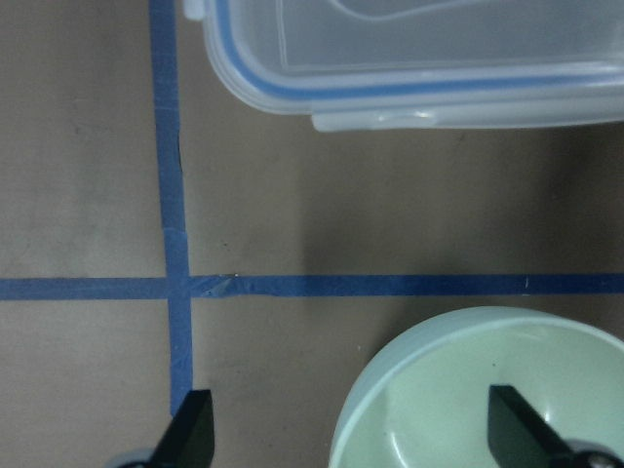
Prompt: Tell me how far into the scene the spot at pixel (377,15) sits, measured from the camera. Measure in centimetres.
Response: approx. 18.2 cm

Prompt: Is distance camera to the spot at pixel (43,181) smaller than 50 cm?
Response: yes

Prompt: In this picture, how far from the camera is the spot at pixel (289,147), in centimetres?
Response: approx. 19.1 cm

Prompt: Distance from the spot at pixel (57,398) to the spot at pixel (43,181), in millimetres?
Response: approx. 100 mm

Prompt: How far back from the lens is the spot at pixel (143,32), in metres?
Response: approx. 0.179 m

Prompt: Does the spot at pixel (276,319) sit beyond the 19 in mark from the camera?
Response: no

